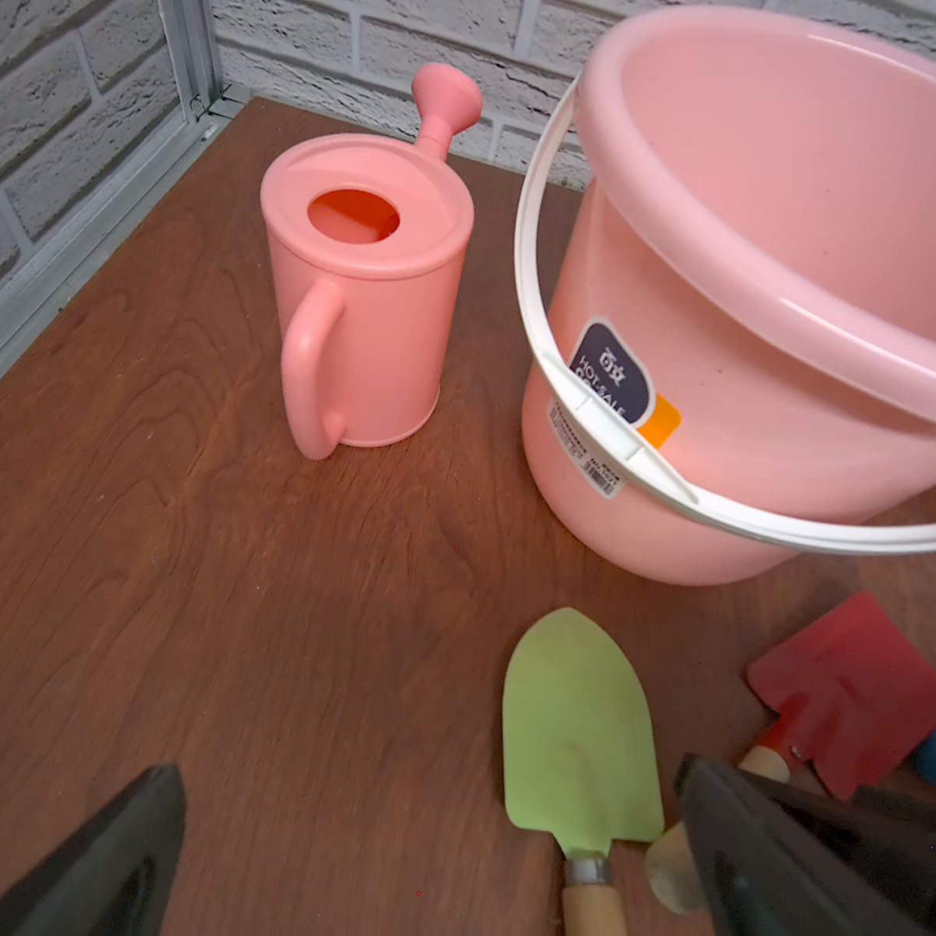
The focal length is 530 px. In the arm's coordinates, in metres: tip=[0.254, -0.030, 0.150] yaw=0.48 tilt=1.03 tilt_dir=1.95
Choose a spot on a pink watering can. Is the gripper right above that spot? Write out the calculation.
Pink watering can: pixel (367, 209)
Where the gripper would land: (377, 805)
Error right in the picture ≈ -0.026 m
Error up in the picture ≈ 0.223 m
Picture right, in the arm's axes = (cos(yaw), sin(yaw)) = (cos(0.48), sin(0.48)) = (0.887, 0.462)
Picture up, in the arm's axes = (-sin(yaw), cos(yaw)) = (-0.462, 0.887)
Move = error right · picture right + error up · picture up = -0.026 · (0.887, 0.462) + 0.223 · (-0.462, 0.887) = (-0.126, 0.186) m
Goal = tip + move = (0.254, -0.030) + (-0.126, 0.186) = (0.128, 0.156) m
Length of the move = √((-0.126)² + 0.186²) = 0.225 m
Lined up (within 0.02 m)? 0.225 ≥ 0.02, so no
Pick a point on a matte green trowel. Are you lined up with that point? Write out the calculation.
Matte green trowel: pixel (576, 719)
Where the gripper would land: (377, 805)
Error right in the picture ≈ 0.091 m
Error up in the picture ≈ 0.032 m
Picture right, in the arm's axes = (cos(yaw), sin(yaw)) = (cos(0.48), sin(0.48)) = (0.887, 0.462)
Picture up, in the arm's axes = (-sin(yaw), cos(yaw)) = (-0.462, 0.887)
Move = error right · picture right + error up · picture up = 0.091 · (0.887, 0.462) + 0.032 · (-0.462, 0.887) = (0.066, 0.070) m
Goal = tip + move = (0.254, -0.030) + (0.066, 0.070) = (0.320, 0.040) m
Length of the move = √(0.066² + 0.070²) = 0.096 m
Lined up (within 0.02 m)? 0.096 ≥ 0.02, so no
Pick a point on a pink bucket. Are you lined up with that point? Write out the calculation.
Pink bucket: pixel (872, 287)
Where the gripper would land: (377, 805)
Error right in the picture ≈ 0.219 m
Error up in the picture ≈ 0.203 m
Picture right, in the arm's axes = (cos(yaw), sin(yaw)) = (cos(0.48), sin(0.48)) = (0.887, 0.462)
Picture up, in the arm's axes = (-sin(yaw), cos(yaw)) = (-0.462, 0.887)
Move = error right · picture right + error up · picture up = 0.219 · (0.887, 0.462) + 0.203 · (-0.462, 0.887) = (0.100, 0.281) m
Goal = tip + move = (0.254, -0.030) + (0.100, 0.281) = (0.354, 0.251) m
Length of the move = √(0.100² + 0.281²) = 0.298 m
Lined up (within 0.02 m)? 0.298 ≥ 0.02, so no
